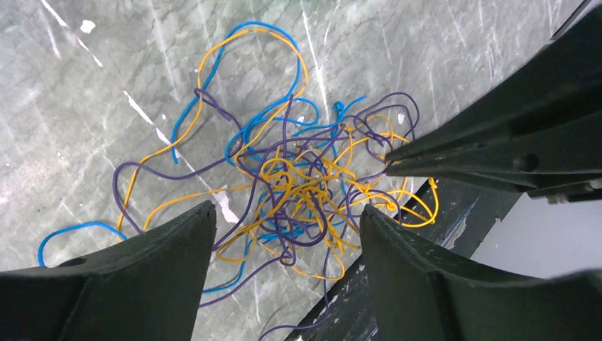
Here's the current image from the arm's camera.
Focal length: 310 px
the surface at (x=322, y=101) camera depth (inches): 9.6
Euclidean distance the surface at (x=515, y=56) to the surface at (x=369, y=64) (inches): 8.9
the surface at (x=406, y=14) z distance from camera (inches): 10.8
the surface at (x=569, y=134) range from camera (inches): 4.6
the surface at (x=369, y=64) camera range (inches): 10.3
depth reading for the surface at (x=81, y=28) (inches): 6.6
sensor-to-surface at (x=203, y=23) distance (inches): 7.7
